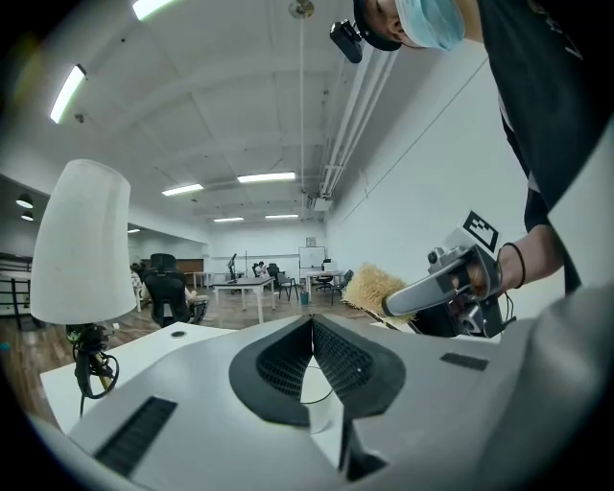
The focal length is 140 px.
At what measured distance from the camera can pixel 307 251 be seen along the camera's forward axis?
6.112 meters

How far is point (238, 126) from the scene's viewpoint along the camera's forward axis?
2.299m

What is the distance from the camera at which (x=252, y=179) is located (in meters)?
2.898

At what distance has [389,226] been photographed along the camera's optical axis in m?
1.917

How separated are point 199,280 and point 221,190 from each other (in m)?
4.347

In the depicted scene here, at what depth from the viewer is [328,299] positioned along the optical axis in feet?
12.995

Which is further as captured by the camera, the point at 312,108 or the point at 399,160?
the point at 312,108

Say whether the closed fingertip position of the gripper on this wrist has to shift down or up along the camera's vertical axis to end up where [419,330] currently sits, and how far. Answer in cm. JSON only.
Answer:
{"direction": "down", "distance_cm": 6.2}

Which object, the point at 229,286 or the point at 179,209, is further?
the point at 179,209

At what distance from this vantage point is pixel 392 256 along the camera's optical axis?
1893 millimetres

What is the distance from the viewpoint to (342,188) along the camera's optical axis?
3.737 m

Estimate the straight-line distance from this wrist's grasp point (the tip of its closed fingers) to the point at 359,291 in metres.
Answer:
0.071

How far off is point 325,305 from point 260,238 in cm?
403.4

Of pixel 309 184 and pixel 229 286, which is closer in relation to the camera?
pixel 229 286

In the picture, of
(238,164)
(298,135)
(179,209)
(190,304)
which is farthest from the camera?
(179,209)

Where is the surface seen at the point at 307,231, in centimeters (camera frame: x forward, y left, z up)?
(624.9, 10.7, 52.2)

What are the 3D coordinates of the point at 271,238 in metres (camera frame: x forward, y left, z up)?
(6.091, 1.670, 0.227)

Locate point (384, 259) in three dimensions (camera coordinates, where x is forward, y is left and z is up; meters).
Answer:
(2.111, -1.157, -0.248)

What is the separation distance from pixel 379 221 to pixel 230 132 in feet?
11.293

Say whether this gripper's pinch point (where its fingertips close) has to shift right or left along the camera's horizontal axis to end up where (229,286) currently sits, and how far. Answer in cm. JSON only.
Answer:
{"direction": "left", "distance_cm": 127.8}

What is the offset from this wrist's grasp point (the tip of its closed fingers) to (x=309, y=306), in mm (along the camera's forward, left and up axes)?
(3330, 22, -1515)

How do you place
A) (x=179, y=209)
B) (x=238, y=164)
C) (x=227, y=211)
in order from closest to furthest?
(x=238, y=164), (x=179, y=209), (x=227, y=211)

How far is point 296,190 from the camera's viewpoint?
15.722 ft

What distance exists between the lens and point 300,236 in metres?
6.196

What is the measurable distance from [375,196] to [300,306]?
298.3 centimetres

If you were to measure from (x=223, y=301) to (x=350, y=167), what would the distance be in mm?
4971

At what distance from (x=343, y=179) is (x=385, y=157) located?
1879 mm
